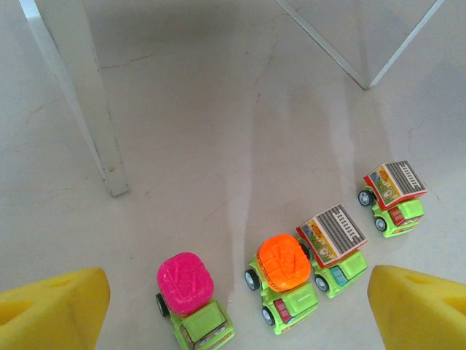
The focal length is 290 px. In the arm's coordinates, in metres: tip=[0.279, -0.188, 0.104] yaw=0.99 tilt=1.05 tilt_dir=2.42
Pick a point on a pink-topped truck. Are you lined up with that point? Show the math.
Pink-topped truck: pixel (193, 299)
Spot straight below the gripper: (209, 310)
Offset right in the image ≈ -0.009 m
Offset up in the image ≈ 0.004 m
Image right, in the arm's axes = (cos(yaw), sin(yaw)) = (cos(0.99), sin(0.99)) = (0.549, 0.836)
Image up, in the arm's axes = (-sin(yaw), cos(yaw)) = (-0.836, 0.549)
Move = offset right · image right + offset up · image up = -0.009 · (0.549, 0.836) + 0.004 · (-0.836, 0.549) = (-0.008, -0.005) m
Goal = tip + move = (0.279, -0.188) + (-0.008, -0.005) = (0.271, -0.193) m
Distance to move = √((-0.008)² + (-0.005)²) = 0.009 m
Lined up (within 0.02 m)? 0.009 < 0.02, so yes
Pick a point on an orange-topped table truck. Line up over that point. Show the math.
Orange-topped table truck: pixel (284, 281)
Spot straight below the gripper: (209, 310)
Offset right in the image ≈ 0.039 m
Offset up in the image ≈ 0.015 m
Image right, in the arm's axes = (cos(yaw), sin(yaw)) = (cos(0.99), sin(0.99)) = (0.549, 0.836)
Image up, in the arm's axes = (-sin(yaw), cos(yaw)) = (-0.836, 0.549)
Move = offset right · image right + offset up · image up = 0.039 · (0.549, 0.836) + 0.015 · (-0.836, 0.549) = (0.009, 0.041) m
Goal = tip + move = (0.279, -0.188) + (0.009, 0.041) = (0.288, -0.147) m
Distance to move = √(0.009² + 0.041²) = 0.042 m
Lined up already (within 0.02 m)? 0.042 ≥ 0.02, so no
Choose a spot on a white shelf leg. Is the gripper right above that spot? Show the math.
White shelf leg: pixel (87, 109)
Spot straight below the gripper: (209, 310)
Offset right in the image ≈ -0.064 m
Offset up in the image ≈ 0.069 m
Image right, in the arm's axes = (cos(yaw), sin(yaw)) = (cos(0.99), sin(0.99)) = (0.549, 0.836)
Image up, in the arm's axes = (-sin(yaw), cos(yaw)) = (-0.836, 0.549)
Move = offset right · image right + offset up · image up = -0.064 · (0.549, 0.836) + 0.069 · (-0.836, 0.549) = (-0.093, -0.016) m
Goal = tip + move = (0.279, -0.188) + (-0.093, -0.016) = (0.186, -0.204) m
Distance to move = √((-0.093)² + (-0.016)²) = 0.094 m
Lined up (within 0.02 m)? 0.094 ≥ 0.02, so no
